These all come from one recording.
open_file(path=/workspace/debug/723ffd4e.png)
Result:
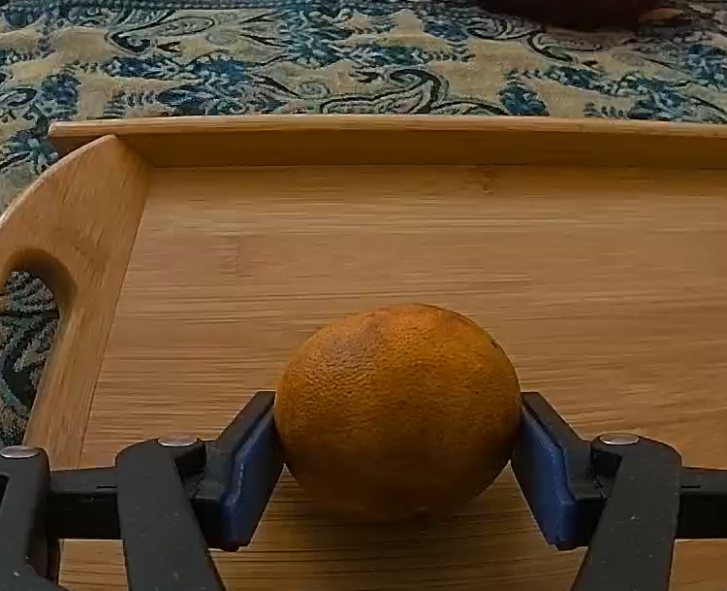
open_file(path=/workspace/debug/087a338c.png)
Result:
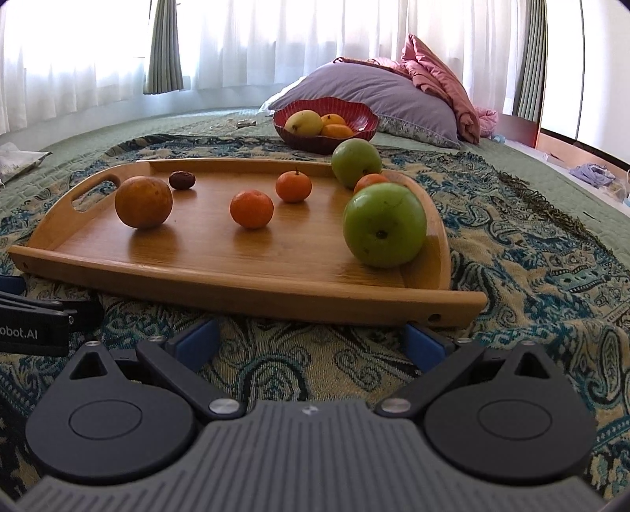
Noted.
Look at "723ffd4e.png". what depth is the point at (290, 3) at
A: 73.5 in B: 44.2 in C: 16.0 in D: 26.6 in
C

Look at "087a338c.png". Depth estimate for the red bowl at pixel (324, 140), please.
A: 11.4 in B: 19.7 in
B

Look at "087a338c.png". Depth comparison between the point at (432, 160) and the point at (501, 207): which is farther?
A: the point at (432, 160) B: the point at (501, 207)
A

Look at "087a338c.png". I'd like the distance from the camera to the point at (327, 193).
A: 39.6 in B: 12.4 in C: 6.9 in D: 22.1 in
B

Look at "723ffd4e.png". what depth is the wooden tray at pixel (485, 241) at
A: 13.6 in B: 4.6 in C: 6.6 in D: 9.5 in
D

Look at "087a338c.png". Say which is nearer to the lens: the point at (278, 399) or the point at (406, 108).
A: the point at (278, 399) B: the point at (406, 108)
A

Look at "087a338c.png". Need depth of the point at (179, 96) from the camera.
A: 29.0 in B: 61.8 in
B

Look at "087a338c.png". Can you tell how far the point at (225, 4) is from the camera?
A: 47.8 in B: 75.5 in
A

